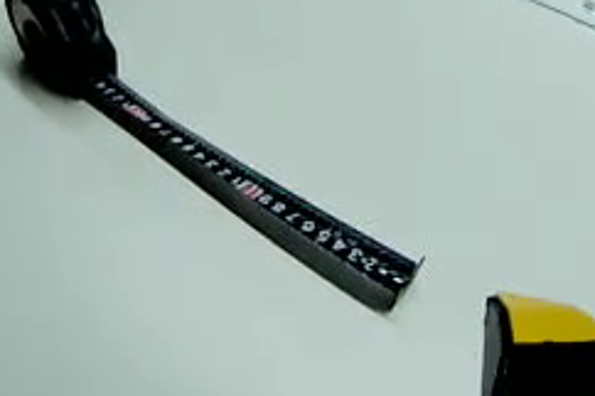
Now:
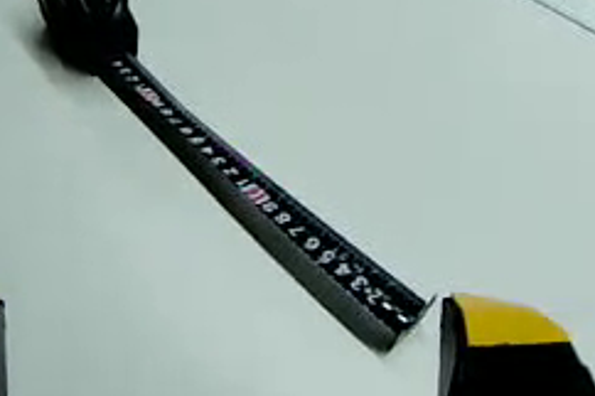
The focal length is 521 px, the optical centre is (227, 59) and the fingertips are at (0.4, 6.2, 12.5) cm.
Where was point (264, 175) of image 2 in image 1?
[255, 172]
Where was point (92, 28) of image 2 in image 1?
[72, 54]
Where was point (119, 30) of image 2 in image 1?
[98, 54]
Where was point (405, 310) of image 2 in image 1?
[399, 272]
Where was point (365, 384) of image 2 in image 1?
[373, 342]
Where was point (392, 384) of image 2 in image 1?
[397, 339]
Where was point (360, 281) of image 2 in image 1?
[355, 253]
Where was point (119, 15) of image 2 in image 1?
[97, 40]
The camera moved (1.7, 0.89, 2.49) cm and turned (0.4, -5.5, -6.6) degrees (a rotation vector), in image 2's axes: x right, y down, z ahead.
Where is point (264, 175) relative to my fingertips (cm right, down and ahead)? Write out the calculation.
Same point in image 1: (255, 172)
Lens distortion: small
Corrected for the turn = (255, 172) rotated by (-0.4, 5.5, 6.6) degrees = (292, 182)
Parallax in x = 292 - 264 = 28 px
Pixels from centre = 292 - 227 = 65 px
Depth = (focal length · move right - pixels from centre · move ahead) / parallax = (521 · 1.7 - 65 · 2.49) / 28 = (885.7 - 161.85) / 28 = 723.85 / 28 = 25.9 cm
Right of the camera = (x - centre x) · depth / focal length = (264 - 227) · 25.9 / 521 = 1.8 cm
Down from the camera = (y - centre y) · depth / focal length = (175 - 59) · 25.9 / 521 = 5.8 cm
From the fingertips = (right, down, depth) - fingertips = (1.8, 5.8, 25.9) - (0.4, 6.2, 12.5) = (1.4, -0.4, 13.4) cm
Would the fingertips close on that exact spot? no
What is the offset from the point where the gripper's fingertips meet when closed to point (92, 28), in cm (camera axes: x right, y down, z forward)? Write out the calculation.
Same point in image 1: (72, 54)
Lens distortion: small
Corrected for the turn = (72, 54) rotated by (-0.4, 5.5, 6.6) degrees = (126, 43)
Parallax in x = 126 - 92 = 34 px
Pixels from centre = 126 - 227 = -101 px
Depth = (focal length · move right - pixels from centre · move ahead) / parallax = (521 · 1.7 - (-101) · 2.49) / 34 = (885.7 - (-251.49)) / 34 = 1137.19 / 34 = 33.4 cm
Right of the camera ≈ -8.9 cm
Down from the camera ≈ -2.0 cm
From the fingertips = (right, down, depth) - fingertips = (-8.9, -2.0, 33.4) - (0.4, 6.2, 12.5) = (-9.3, -8.2, 20.9) cm
Would the fingertips close on that exact spot? no
